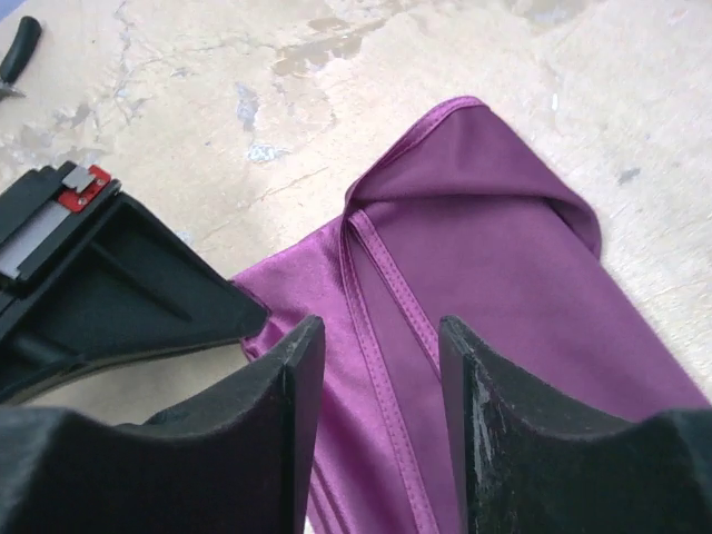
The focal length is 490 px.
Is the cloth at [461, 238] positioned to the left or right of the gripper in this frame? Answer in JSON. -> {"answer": "right"}
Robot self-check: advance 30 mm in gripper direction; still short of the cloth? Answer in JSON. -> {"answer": true}
